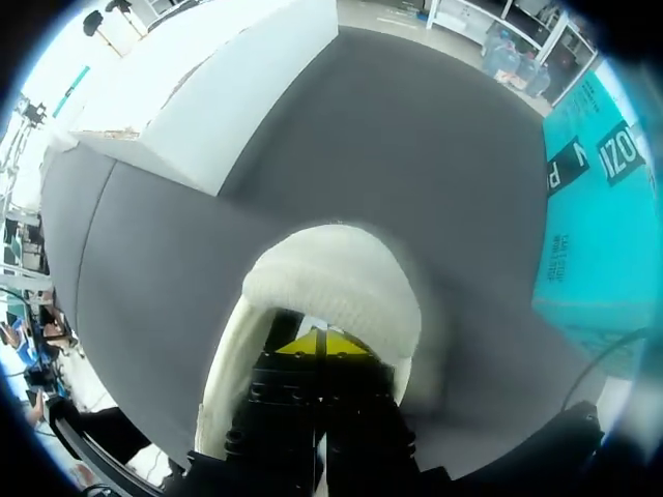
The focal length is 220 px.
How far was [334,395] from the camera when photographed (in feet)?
0.220

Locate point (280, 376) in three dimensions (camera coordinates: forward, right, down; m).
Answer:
(0.073, -0.017, 0.049)

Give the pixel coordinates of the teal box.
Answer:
[591,227]

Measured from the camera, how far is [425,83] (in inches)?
6.90

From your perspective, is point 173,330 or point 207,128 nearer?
point 207,128

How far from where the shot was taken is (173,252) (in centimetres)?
17.0

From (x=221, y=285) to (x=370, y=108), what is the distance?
0.680 feet

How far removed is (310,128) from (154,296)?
0.720 feet

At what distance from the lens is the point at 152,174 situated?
0.186 meters

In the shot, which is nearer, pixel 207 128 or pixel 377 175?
pixel 207 128

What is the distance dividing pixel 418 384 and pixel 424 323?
2.07 inches

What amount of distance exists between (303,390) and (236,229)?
136mm

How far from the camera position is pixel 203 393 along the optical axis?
0.491 feet

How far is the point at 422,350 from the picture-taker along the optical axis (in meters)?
0.142

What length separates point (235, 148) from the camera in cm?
16.6

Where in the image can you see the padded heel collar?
(334, 282)

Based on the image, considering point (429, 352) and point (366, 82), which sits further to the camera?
point (366, 82)

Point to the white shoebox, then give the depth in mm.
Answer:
(228, 93), 121 mm

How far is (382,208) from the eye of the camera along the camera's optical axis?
15.9 centimetres

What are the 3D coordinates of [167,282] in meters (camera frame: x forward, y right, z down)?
(0.166, -0.148, 0.031)
